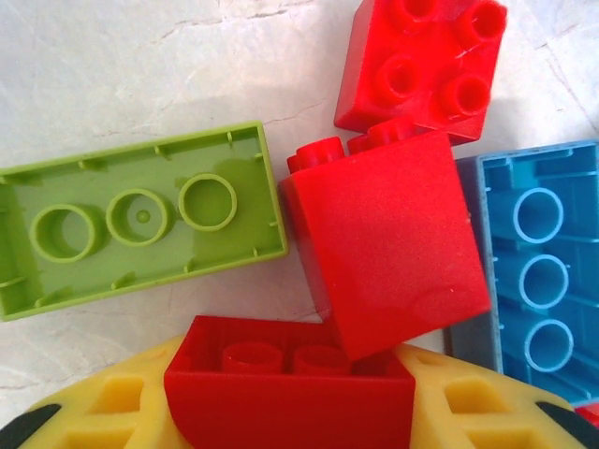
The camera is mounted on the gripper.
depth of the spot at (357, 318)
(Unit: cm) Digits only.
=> 7.1
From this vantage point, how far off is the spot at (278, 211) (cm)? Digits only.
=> 8.4
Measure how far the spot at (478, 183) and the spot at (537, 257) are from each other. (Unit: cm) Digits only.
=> 2.3
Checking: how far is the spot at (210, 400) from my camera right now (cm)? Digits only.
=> 6.3
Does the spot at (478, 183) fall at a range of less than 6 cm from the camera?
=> no
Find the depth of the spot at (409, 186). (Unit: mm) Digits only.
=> 70
